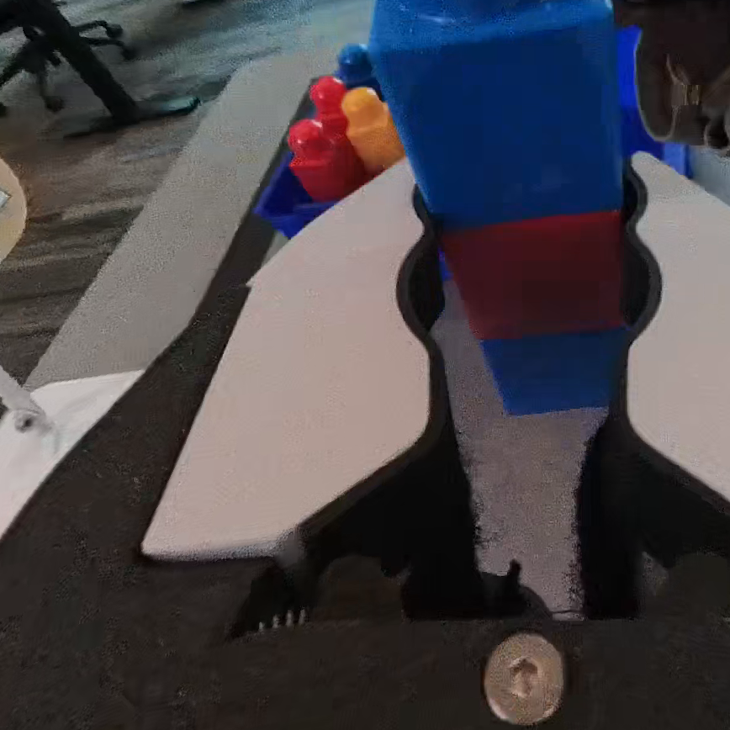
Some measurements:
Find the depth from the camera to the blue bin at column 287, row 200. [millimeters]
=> Approximately 525 millimeters.
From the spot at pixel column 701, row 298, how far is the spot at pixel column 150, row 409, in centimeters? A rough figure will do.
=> Just about 7 centimeters.
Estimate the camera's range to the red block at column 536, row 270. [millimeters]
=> Looks like 113 millimeters.
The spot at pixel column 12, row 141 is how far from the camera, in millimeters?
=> About 3075 millimeters from the camera.
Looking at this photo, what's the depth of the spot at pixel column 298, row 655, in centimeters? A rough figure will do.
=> Around 6 centimeters.
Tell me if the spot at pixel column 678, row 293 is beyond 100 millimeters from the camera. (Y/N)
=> N
